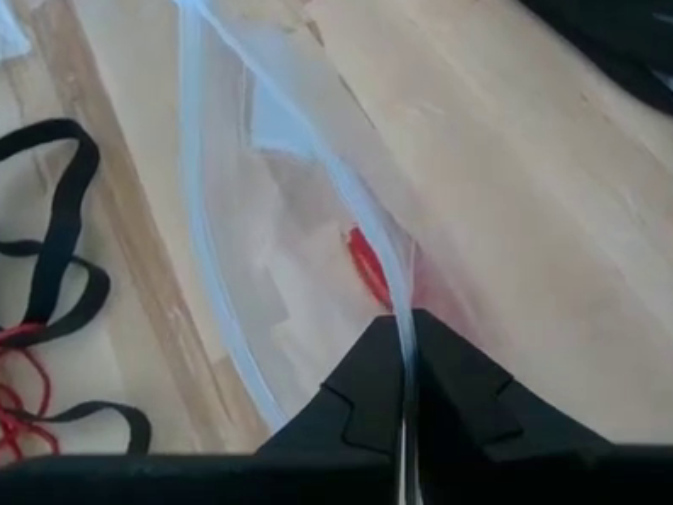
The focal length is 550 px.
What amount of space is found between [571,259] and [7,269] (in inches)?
11.91

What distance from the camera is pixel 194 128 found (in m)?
0.316

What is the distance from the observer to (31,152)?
349 mm

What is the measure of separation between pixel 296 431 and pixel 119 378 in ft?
0.784

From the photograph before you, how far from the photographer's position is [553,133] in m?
0.252

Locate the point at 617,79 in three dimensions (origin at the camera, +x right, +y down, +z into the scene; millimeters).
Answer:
(129, -79, 248)

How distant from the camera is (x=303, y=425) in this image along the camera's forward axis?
0.207ft

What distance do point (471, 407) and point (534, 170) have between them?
203 mm

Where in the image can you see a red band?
(366, 262)

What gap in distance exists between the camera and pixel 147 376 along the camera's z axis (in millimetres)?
270

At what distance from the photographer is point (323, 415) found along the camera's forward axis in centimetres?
6.5

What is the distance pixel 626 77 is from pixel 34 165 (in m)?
0.334

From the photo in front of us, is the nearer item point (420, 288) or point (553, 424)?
point (553, 424)

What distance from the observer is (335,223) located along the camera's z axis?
269 millimetres

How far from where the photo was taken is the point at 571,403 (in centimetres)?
21.2

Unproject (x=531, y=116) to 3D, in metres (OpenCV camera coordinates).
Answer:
(0.092, -0.064, 0.258)

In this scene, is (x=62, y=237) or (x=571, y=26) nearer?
(x=571, y=26)

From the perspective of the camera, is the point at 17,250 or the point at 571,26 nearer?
the point at 571,26
